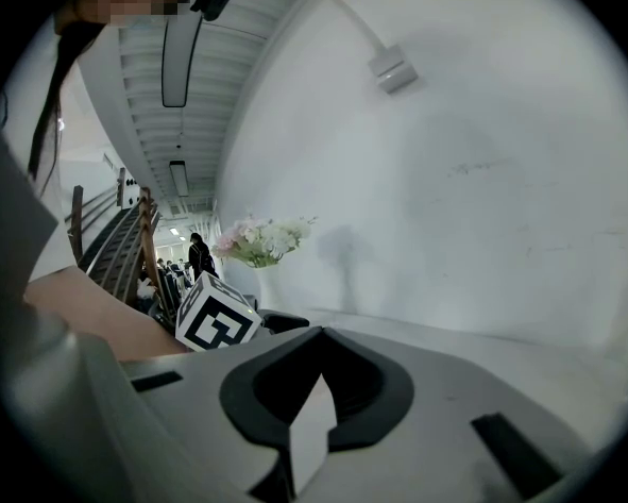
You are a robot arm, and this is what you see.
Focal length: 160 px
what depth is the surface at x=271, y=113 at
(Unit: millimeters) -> Close to 683mm.
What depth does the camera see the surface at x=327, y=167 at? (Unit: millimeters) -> Around 461mm.
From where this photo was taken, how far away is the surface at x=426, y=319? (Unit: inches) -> 11.8in or so.
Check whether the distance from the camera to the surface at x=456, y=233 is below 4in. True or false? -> false
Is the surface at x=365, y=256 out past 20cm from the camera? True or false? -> true
